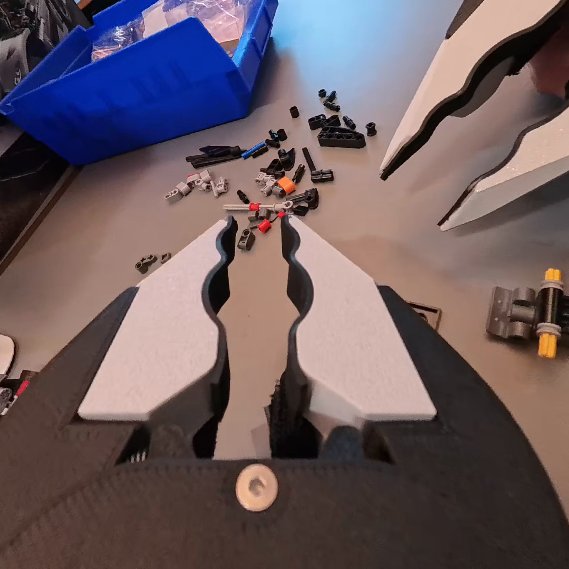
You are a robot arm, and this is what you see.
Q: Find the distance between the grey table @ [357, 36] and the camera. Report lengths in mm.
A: 338
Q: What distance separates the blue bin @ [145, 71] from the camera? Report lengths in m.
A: 0.287
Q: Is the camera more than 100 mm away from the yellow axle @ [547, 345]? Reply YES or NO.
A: YES
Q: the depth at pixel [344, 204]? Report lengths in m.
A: 0.231
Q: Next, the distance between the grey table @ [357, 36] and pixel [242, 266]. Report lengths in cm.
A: 29.0
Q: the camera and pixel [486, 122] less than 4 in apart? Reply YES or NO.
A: NO
